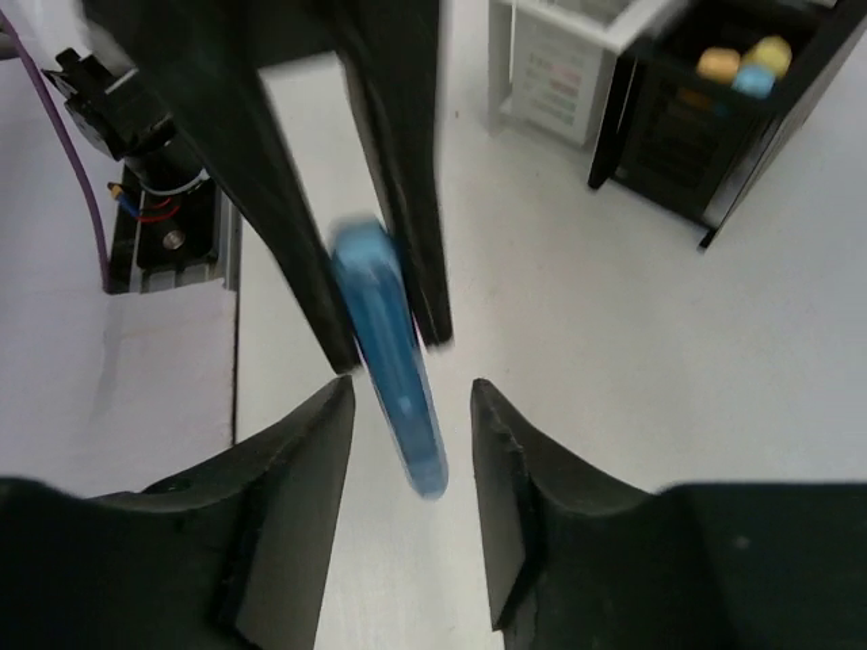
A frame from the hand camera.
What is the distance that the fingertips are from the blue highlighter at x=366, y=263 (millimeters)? 58mm
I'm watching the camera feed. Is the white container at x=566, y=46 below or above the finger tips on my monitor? above
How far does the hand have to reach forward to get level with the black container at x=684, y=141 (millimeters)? 252mm
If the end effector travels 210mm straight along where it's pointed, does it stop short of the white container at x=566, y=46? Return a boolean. true
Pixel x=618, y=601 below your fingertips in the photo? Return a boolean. true
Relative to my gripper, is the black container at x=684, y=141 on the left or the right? right
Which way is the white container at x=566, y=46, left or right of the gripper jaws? right
